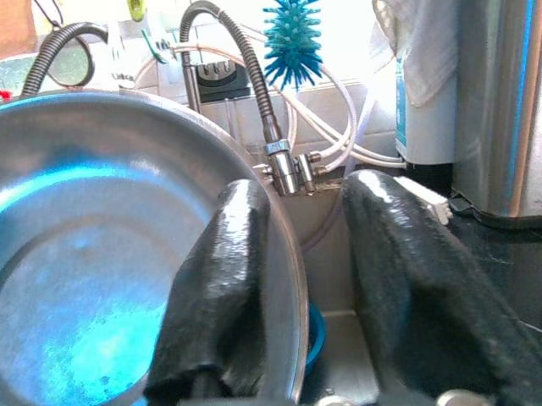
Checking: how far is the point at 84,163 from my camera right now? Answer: 16.6cm
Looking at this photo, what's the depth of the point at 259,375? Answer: 6.2cm
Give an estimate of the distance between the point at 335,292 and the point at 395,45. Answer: 35.1cm
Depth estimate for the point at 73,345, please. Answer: 14.6cm
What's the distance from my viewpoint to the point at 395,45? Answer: 39.9cm
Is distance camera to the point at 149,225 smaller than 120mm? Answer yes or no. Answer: no
